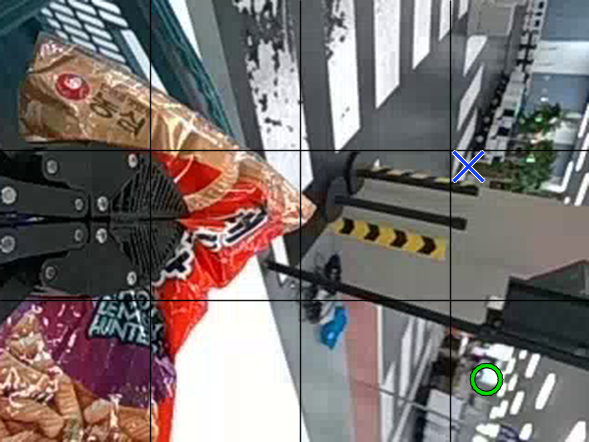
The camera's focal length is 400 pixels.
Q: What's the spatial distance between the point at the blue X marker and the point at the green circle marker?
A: Somewhere around 6.25 m.
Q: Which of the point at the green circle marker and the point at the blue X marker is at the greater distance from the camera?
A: That would be the point at the green circle marker.
